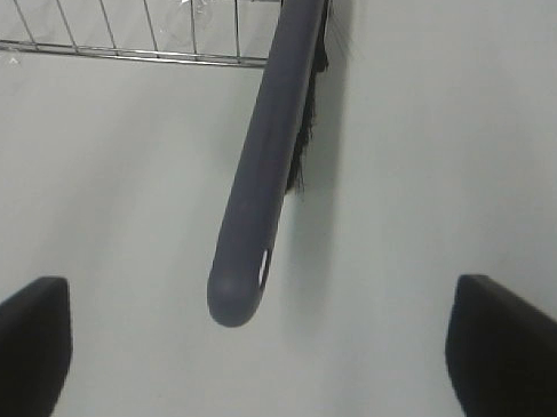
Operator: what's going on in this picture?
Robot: a dark grey brush with black bristles lies on a white surface near a metal wire rack, with two dark gripper fingertips at the bottom corners.
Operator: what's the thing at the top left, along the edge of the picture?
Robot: it's part of a metal wire rack or basket.
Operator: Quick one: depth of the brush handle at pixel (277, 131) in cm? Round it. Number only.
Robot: 33
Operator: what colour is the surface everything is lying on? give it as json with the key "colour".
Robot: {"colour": "white"}
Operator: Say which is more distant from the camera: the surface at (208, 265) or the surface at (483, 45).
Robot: surface at (483, 45)
